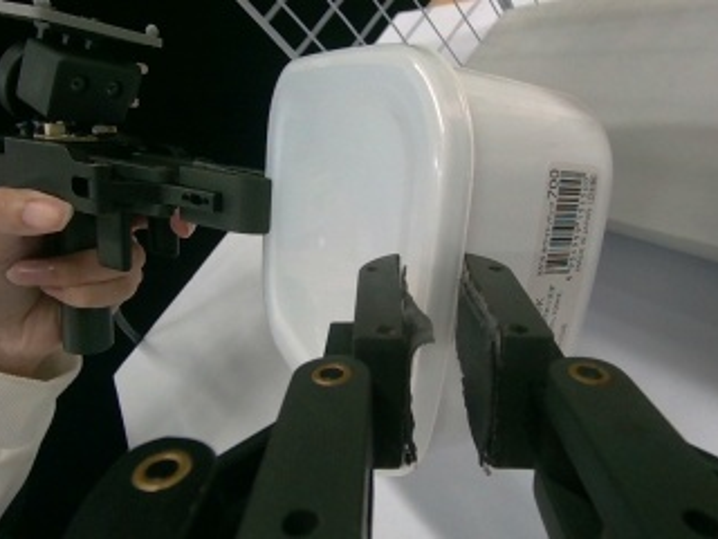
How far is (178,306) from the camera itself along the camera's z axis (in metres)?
0.50

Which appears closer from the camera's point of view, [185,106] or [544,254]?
[544,254]

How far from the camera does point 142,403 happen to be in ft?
1.45

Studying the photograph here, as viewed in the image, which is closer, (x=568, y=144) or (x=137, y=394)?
(x=568, y=144)

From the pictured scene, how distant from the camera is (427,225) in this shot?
10.2cm

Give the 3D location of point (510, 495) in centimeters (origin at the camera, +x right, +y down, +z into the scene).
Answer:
(6.1, 9.0, 19.1)

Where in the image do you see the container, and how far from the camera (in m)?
(364, 169), 0.147 m

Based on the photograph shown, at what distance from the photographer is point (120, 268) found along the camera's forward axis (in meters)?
0.22

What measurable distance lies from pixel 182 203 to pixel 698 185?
0.21 m

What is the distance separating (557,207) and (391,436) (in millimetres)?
85

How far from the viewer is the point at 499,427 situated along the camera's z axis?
0.08 metres

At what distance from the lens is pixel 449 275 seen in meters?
0.10

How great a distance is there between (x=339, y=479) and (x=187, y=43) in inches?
43.74

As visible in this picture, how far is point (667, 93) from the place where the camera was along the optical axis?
0.22 m

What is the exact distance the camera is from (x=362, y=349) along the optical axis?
74mm

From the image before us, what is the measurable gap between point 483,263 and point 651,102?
191 mm

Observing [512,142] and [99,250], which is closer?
[512,142]

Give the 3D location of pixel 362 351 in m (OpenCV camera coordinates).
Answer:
(0.001, 0.012, 0.074)
